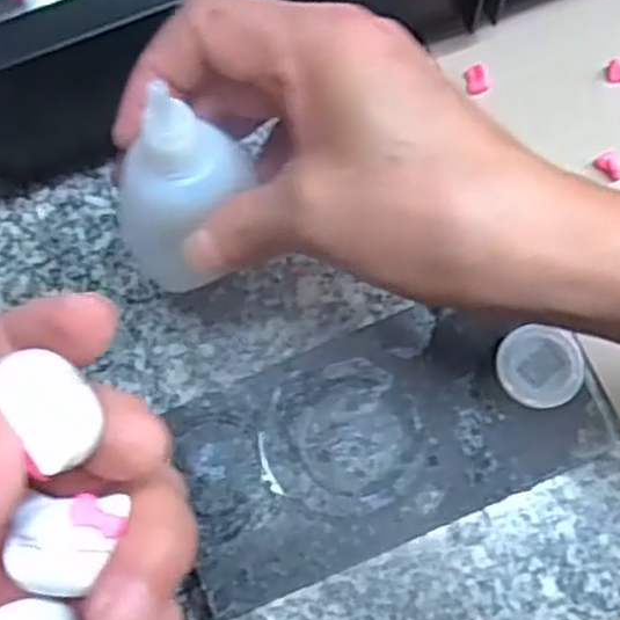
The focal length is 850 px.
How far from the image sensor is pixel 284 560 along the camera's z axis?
0.933 feet

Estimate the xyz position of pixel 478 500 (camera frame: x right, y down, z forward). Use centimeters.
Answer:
(5.7, 6.5, 28.9)

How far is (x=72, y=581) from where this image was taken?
0.585ft

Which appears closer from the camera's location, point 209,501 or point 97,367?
point 209,501

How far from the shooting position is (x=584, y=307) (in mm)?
214

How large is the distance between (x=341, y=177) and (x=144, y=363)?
140 mm

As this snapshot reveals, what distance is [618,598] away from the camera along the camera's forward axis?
11.56 inches

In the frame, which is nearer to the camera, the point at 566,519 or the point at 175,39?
the point at 175,39

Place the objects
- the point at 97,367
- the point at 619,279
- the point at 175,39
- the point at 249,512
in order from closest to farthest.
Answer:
the point at 619,279 → the point at 175,39 → the point at 249,512 → the point at 97,367

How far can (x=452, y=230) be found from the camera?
0.697ft

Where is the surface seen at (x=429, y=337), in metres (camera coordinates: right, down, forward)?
(0.042, 0.010, 0.304)

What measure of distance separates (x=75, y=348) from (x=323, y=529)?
0.136 metres

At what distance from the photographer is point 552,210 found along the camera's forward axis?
0.211 m

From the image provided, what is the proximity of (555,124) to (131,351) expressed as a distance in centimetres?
19.3

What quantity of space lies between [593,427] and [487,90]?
5.76 inches

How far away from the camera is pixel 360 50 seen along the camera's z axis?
0.726 ft

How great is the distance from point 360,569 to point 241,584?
0.045 m

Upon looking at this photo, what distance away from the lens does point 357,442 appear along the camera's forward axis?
29.5 centimetres

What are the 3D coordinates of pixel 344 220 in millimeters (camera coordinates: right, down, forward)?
(9, -23, 221)

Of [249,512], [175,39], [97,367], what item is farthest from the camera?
[97,367]

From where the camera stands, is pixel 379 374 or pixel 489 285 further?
pixel 379 374

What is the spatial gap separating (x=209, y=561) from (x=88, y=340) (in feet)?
0.428

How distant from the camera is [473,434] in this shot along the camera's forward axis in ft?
0.963
